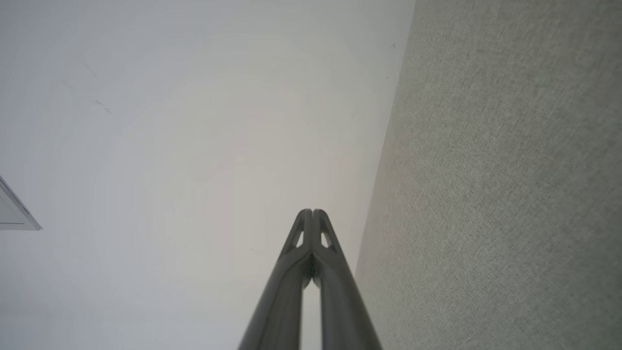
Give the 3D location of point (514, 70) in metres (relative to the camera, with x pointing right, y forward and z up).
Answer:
(0.126, 0.142, 0.064)

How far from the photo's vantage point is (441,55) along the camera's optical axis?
0.224m

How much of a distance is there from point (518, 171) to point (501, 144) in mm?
22

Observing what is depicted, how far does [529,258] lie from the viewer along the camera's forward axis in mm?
135

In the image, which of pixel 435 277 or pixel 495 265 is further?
pixel 435 277

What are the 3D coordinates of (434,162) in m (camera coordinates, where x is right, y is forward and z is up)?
(0.122, 0.234, 0.011)

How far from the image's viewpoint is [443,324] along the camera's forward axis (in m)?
0.219

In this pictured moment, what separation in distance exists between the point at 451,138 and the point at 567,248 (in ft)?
0.380

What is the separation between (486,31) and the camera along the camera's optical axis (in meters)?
0.164

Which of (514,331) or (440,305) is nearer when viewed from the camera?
(514,331)

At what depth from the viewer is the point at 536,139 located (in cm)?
13.0

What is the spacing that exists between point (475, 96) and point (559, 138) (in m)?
0.073

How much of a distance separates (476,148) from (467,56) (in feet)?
0.248

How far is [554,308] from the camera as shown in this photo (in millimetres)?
120

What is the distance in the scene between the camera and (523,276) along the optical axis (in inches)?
5.47

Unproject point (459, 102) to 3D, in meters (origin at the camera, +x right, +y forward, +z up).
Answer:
(0.124, 0.196, 0.059)

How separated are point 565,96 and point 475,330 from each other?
0.562 feet

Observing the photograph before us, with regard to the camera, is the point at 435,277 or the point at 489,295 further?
the point at 435,277

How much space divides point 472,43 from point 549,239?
0.147m

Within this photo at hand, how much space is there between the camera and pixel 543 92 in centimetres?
12.5

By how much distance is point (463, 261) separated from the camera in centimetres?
19.1
